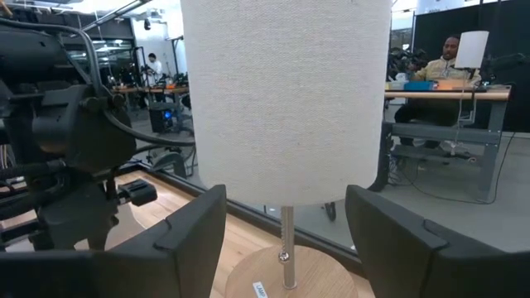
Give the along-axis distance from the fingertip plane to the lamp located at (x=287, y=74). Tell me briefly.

Approximately 8.5 centimetres.

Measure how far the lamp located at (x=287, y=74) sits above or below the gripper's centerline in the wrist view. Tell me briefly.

Shift 4.0 centimetres up to line up.

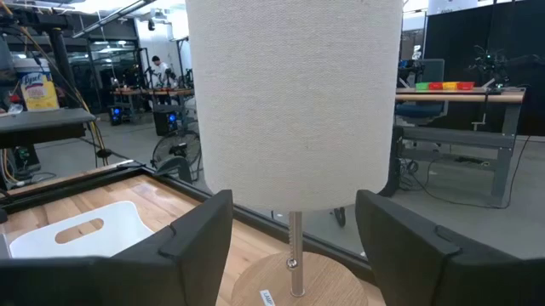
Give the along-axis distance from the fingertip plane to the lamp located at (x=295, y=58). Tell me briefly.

Approximately 8.6 centimetres.

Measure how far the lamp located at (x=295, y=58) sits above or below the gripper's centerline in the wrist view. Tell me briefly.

Shift 5.2 centimetres up to line up.

